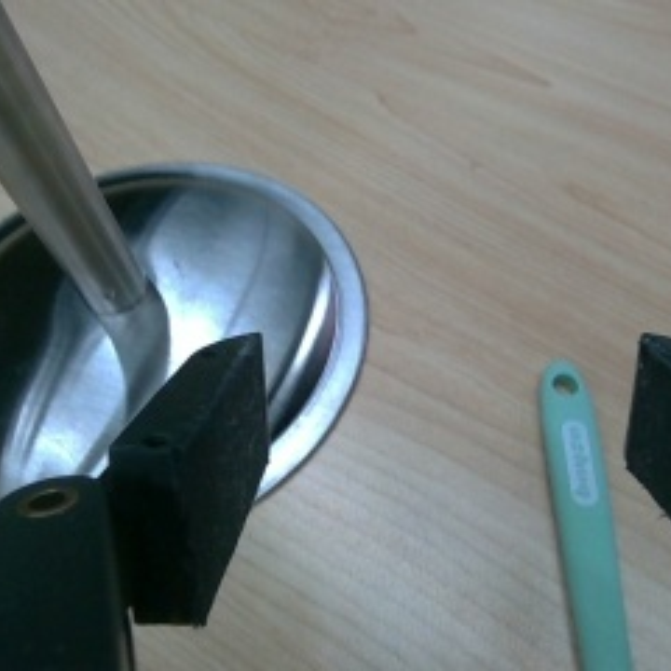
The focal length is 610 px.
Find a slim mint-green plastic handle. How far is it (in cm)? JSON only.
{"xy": [582, 504], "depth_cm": 15.9}
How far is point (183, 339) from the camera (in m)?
0.19
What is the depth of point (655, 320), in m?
0.20
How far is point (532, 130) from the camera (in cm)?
25.0
